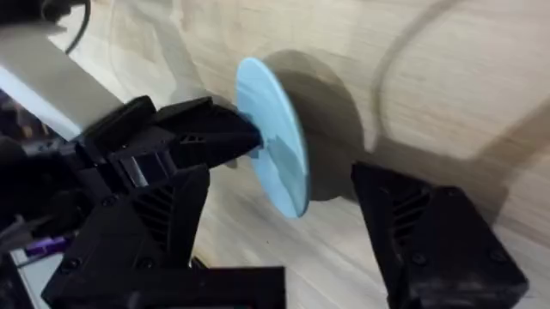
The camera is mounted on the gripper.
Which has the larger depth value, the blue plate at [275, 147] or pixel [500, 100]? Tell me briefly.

The blue plate at [275, 147], by depth.

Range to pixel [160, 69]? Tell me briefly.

About 344 millimeters.

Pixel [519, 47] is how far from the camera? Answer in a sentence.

Pixel [519, 47] sits about 129 millimeters away.

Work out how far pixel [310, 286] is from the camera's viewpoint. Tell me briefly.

About 285 millimeters from the camera.

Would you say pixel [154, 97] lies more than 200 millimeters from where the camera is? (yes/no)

Yes

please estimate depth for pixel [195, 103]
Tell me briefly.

270 millimeters or so.

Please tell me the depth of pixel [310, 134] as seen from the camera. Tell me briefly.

Close to 224 millimeters.

